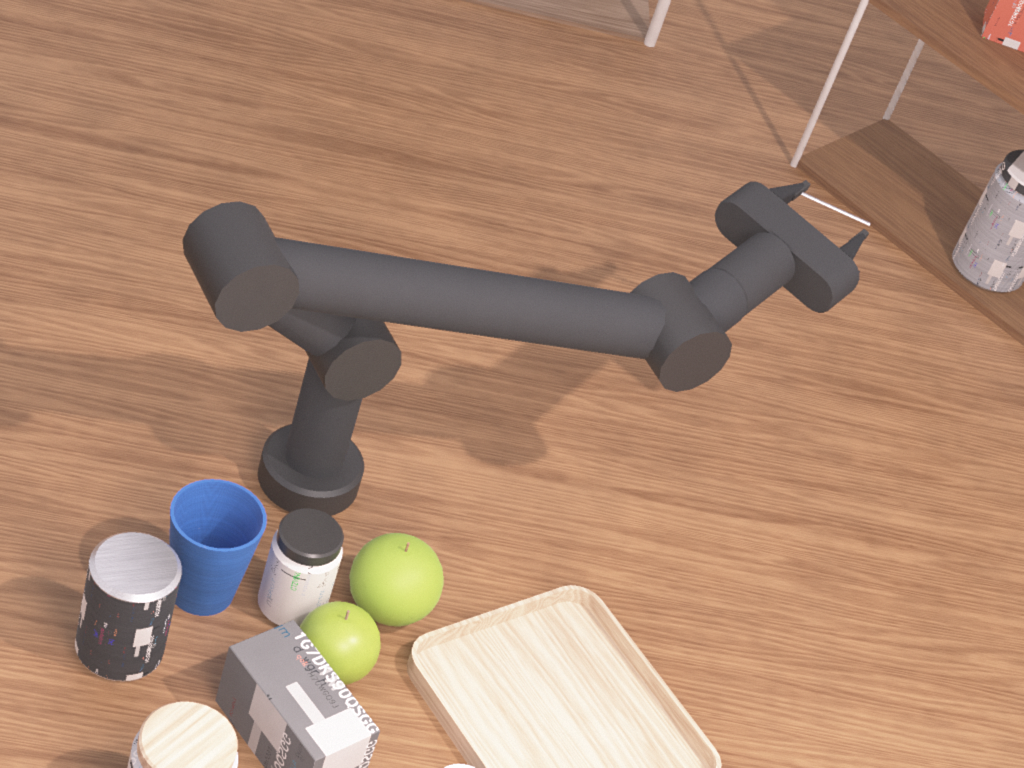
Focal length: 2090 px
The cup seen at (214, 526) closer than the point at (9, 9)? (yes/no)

yes

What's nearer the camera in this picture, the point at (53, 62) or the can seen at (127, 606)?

The can seen at (127, 606), it seems.

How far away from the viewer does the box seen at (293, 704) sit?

Around 1.66 m.

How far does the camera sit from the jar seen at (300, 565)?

Depth: 1.76 m.

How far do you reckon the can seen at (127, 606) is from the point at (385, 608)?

0.24 m

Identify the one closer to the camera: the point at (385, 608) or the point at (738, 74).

The point at (385, 608) is closest.

